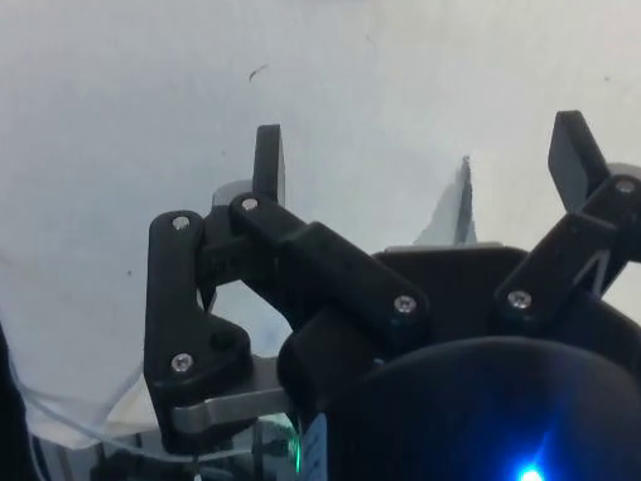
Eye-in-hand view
distance from the spot at (536, 169) to the spot at (424, 157)? Use cm. Tell me briefly. -> My estimate is 7.9 cm.
Guess how far the spot at (424, 157) is from the lens. Use cm. Tell me briefly. -> 53.8 cm.
How far does the camera sit from the spot at (229, 309)? Use cm. Tell me briefly. -> Looks like 64.4 cm.
How much distance separates the camera from the spot at (523, 174)? Use cm. Tell me briefly. -> Estimated at 54.1 cm.
Please report the distance between the lens and the spot at (273, 4). Use cm. Tell me briefly. -> About 47.9 cm from the camera.
